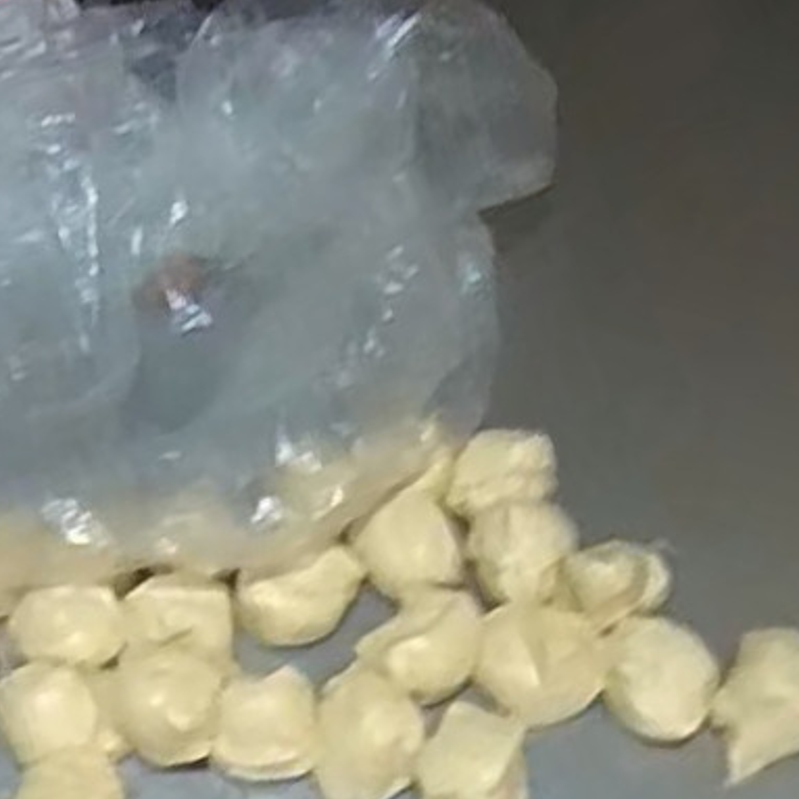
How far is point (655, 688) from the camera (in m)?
0.518
